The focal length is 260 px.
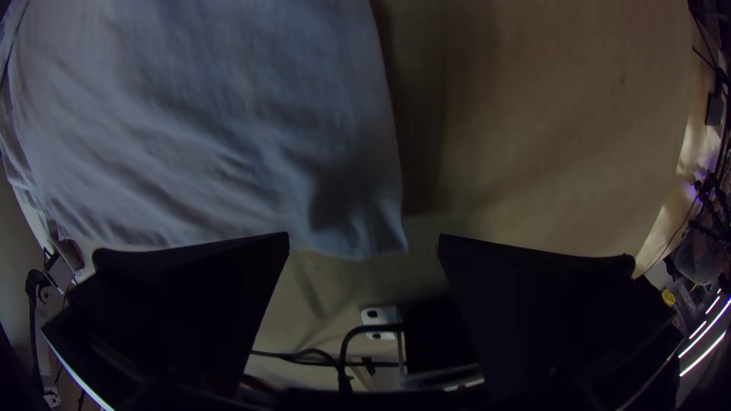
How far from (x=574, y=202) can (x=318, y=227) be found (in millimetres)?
149

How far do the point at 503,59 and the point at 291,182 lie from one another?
0.339ft

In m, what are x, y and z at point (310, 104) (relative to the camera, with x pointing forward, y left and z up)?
(0.096, 0.020, 0.026)

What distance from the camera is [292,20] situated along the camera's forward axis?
0.263 feet

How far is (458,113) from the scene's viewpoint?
100 millimetres

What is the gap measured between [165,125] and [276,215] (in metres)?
0.07

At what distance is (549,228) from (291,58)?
0.17 m

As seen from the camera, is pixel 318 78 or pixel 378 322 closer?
pixel 318 78

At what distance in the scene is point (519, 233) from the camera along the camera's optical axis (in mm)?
132

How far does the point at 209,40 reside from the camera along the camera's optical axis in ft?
0.27

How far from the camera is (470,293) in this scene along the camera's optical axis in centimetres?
8.1

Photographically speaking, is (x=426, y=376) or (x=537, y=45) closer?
(x=537, y=45)

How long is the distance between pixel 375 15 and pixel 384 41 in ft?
0.04

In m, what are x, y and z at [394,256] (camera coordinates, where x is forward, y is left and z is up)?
(0.139, -0.017, -0.046)

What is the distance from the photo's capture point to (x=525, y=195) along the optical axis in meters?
0.12

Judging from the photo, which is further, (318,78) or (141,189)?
(141,189)

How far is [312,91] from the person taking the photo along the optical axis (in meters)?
0.09

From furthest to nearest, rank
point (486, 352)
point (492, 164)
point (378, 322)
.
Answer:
point (378, 322) → point (492, 164) → point (486, 352)

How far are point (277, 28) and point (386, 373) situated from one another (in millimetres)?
324

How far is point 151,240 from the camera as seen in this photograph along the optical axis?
0.461 ft

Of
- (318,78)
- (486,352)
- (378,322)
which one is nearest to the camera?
(486,352)

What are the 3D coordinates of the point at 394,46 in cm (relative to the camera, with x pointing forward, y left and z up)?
(8.8, -1.1, 4.7)

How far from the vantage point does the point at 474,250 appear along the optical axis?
0.08 meters
